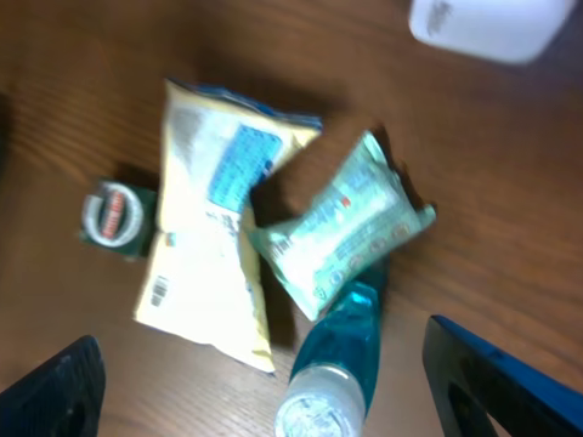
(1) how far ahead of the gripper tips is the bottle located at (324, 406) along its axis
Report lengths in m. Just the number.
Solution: 0.030
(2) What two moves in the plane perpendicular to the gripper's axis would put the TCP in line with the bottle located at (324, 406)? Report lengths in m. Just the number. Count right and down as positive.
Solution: (0.027, 0.051)
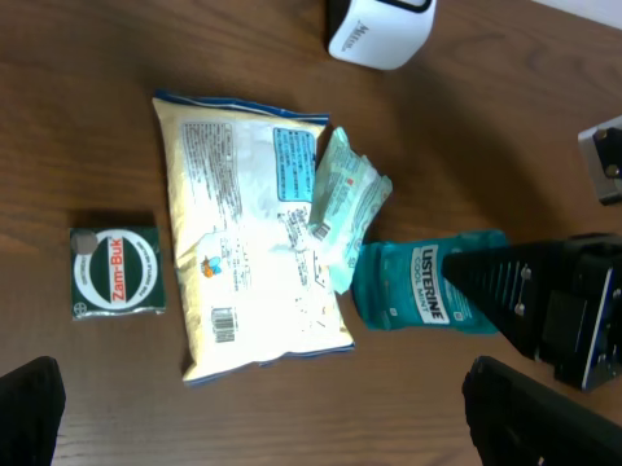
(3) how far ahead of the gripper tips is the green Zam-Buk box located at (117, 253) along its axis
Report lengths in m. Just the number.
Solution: 0.187
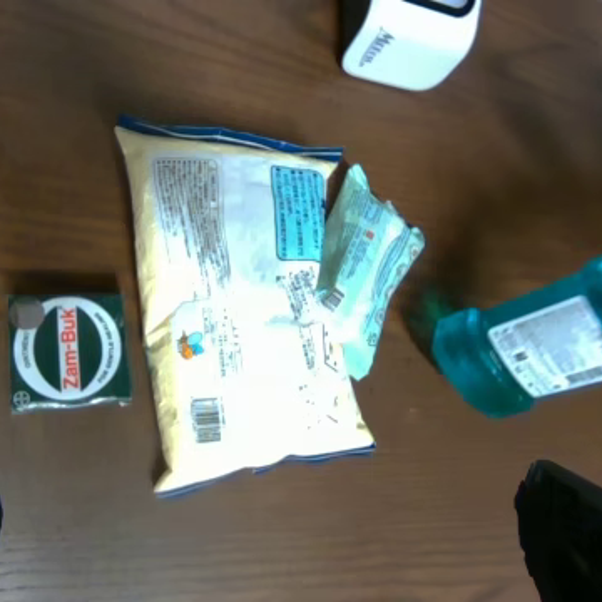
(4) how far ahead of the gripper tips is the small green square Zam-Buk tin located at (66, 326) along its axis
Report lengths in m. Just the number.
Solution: 0.186
